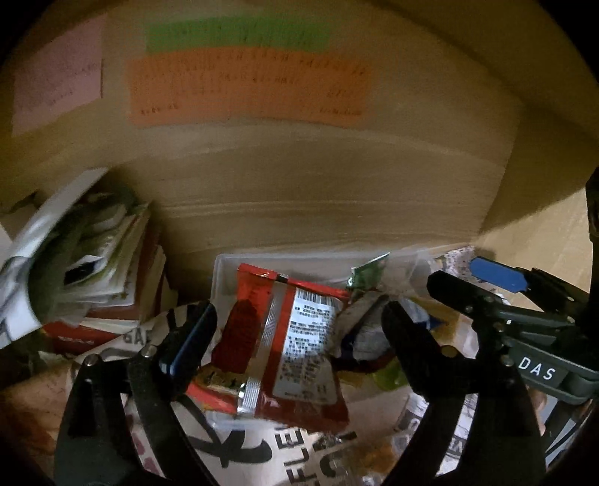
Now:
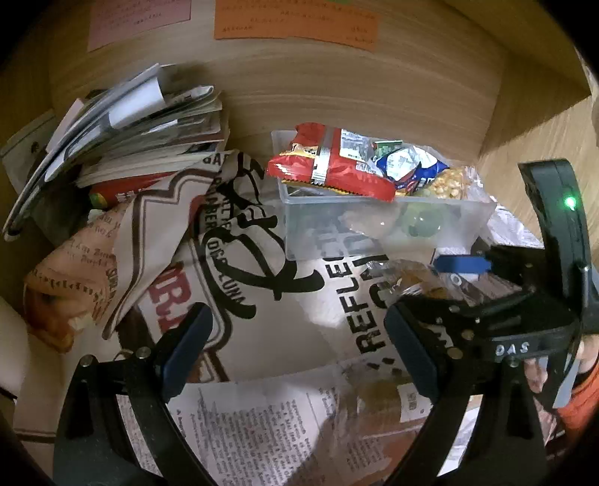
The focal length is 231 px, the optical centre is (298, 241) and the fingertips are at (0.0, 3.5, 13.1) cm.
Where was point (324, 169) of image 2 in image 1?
[253, 405]
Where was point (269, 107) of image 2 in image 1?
[213, 218]
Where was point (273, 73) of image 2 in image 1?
[213, 175]
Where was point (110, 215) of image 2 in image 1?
[54, 378]
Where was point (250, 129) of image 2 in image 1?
[191, 245]
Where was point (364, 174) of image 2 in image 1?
[304, 418]
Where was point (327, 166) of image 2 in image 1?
[257, 402]
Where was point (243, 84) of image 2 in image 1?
[175, 191]
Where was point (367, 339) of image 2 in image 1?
out of view
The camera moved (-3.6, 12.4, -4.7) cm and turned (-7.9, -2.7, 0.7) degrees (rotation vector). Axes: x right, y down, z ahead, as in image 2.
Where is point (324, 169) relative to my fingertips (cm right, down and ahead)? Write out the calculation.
In image 1: (253, 405)
Lens distortion: too large to triangulate
Estimated depth ≈ 15.5 cm
Right of the camera ≈ 1.8 cm
Down from the camera ≈ -5.0 cm
From the fingertips = (right, down, depth) - fingertips = (1.8, -5.0, 15.5) - (0.0, 3.5, 13.1) = (1.8, -8.5, 2.4) cm
Would the fingertips close on that exact spot? no
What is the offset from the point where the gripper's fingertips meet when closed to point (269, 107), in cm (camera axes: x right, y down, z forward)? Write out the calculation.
In image 1: (213, 218)
Lens distortion: too large to triangulate
Estimated depth ≈ 26.1 cm
Right of the camera ≈ -3.8 cm
Down from the camera ≈ -17.4 cm
From the fingertips = (right, down, depth) - fingertips = (-3.8, -17.4, 26.1) - (0.0, 3.5, 13.1) = (-3.8, -20.9, 13.0) cm
Would the fingertips close on that exact spot? no
